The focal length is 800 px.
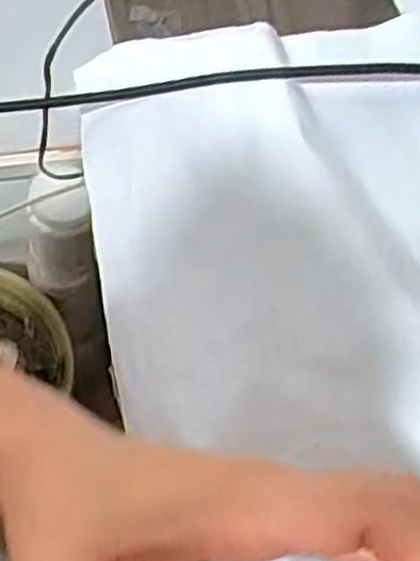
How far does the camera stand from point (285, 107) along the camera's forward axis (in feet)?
1.60

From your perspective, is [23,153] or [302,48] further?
[23,153]

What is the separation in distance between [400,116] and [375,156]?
0.114 feet

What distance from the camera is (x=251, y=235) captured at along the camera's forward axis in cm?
45.1

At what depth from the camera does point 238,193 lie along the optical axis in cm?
45.8

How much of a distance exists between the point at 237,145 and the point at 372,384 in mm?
154

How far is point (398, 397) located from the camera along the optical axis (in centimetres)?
42.8

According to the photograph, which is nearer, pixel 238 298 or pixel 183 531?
pixel 183 531

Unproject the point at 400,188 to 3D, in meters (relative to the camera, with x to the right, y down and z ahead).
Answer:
(0.108, -0.053, 0.480)

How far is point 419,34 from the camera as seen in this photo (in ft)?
1.81

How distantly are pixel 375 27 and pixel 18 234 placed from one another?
0.55m

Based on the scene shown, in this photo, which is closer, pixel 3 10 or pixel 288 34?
pixel 288 34

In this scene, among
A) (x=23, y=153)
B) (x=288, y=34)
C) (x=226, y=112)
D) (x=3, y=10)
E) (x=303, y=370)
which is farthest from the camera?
(x=23, y=153)

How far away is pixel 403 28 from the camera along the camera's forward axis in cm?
54.6

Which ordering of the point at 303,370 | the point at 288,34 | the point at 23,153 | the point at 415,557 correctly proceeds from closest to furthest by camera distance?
the point at 415,557
the point at 303,370
the point at 288,34
the point at 23,153

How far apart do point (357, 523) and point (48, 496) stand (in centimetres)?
9.0

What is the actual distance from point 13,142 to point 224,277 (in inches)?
17.38

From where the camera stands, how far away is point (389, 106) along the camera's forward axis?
1.654ft

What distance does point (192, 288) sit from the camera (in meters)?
0.45

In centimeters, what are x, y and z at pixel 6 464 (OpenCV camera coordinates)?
(-6.5, 6.0, 25.1)

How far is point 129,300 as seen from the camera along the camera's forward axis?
457 mm

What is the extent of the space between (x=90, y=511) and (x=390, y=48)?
42.6cm

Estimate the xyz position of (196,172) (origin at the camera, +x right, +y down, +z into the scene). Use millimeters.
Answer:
(-8, -62, 463)
